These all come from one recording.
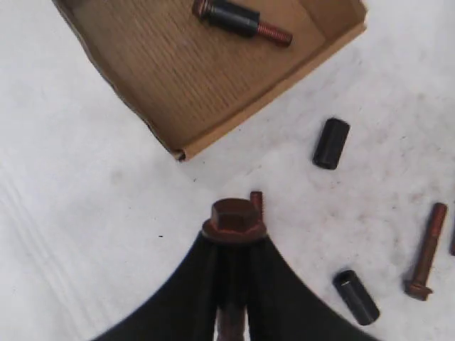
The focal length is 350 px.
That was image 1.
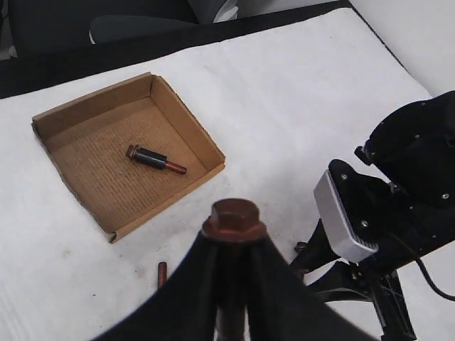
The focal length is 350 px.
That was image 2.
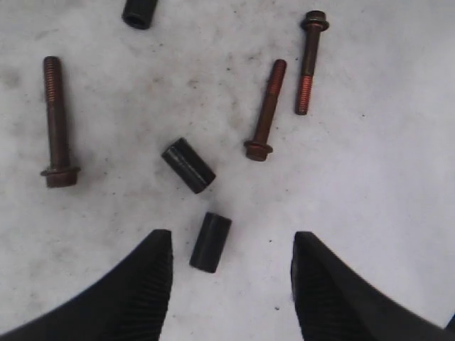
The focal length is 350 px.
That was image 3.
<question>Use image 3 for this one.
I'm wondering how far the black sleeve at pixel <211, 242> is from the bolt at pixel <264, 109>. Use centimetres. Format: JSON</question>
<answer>{"value_cm": 9.5}</answer>
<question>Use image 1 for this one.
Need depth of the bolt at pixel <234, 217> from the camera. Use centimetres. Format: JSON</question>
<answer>{"value_cm": 10.1}</answer>
